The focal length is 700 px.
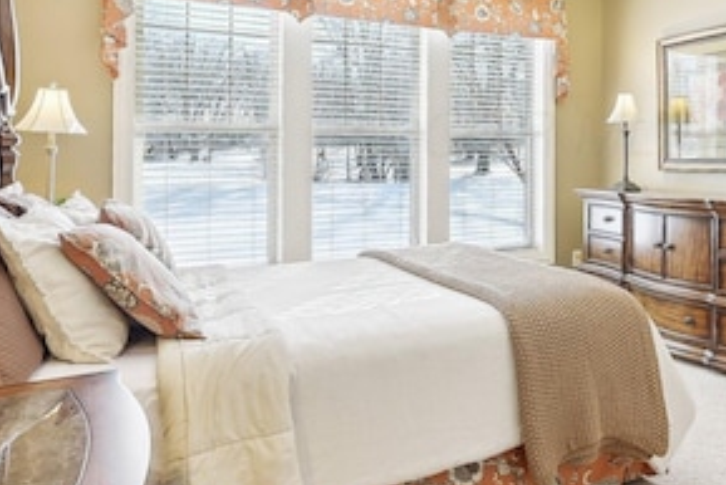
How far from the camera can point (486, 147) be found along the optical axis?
503 centimetres

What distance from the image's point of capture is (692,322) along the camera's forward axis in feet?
12.4

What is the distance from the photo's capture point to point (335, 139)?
4623 millimetres

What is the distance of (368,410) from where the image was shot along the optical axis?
2010 mm

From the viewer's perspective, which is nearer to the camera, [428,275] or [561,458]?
[561,458]

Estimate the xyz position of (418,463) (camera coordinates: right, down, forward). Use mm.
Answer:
(173, 591, 2058)

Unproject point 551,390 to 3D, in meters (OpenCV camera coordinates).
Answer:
(0.58, 0.45, 2.15)

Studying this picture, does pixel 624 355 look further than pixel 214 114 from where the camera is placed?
No

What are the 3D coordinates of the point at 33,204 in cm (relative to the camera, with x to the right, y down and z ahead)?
(-99, -15, 254)

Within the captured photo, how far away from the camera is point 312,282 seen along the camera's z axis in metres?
2.90

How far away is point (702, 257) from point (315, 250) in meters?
2.35

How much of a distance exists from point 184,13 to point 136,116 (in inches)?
25.1

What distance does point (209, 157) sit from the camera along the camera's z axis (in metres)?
4.40

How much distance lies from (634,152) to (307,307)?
335 centimetres

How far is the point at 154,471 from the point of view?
183 cm

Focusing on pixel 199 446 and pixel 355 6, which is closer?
pixel 199 446

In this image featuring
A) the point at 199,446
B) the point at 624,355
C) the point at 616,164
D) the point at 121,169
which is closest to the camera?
the point at 199,446

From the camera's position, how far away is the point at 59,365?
1949mm

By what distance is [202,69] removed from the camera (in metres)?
4.32

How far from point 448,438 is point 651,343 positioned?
2.51ft

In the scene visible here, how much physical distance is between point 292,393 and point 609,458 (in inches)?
43.9

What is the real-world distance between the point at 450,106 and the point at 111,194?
211cm

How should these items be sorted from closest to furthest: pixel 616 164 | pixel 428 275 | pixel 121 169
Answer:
pixel 428 275, pixel 121 169, pixel 616 164
